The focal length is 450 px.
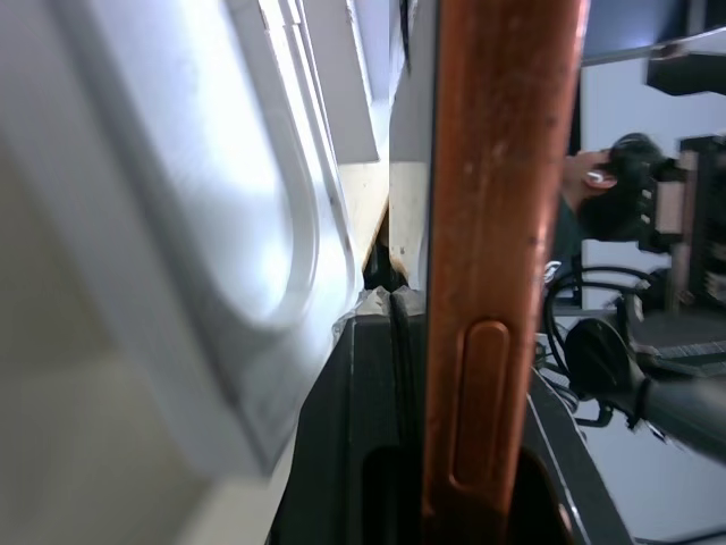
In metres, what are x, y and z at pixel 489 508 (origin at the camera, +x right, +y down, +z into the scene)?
(0.016, 0.029, 0.056)

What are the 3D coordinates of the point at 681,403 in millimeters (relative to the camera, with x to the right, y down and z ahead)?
(199, 81, 278)

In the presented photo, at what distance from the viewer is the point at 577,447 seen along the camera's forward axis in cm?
6.0

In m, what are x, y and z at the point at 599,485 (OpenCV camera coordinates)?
(0.030, 0.027, 0.056)

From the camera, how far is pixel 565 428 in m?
0.063

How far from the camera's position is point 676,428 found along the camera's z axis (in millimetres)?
288

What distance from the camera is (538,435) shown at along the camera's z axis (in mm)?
62

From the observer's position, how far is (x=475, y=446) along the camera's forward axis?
0.055 metres

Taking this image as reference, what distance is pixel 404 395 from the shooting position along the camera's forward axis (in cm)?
6.3

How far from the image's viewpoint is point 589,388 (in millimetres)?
316

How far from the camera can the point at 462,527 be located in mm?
57

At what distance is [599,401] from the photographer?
1.057 ft
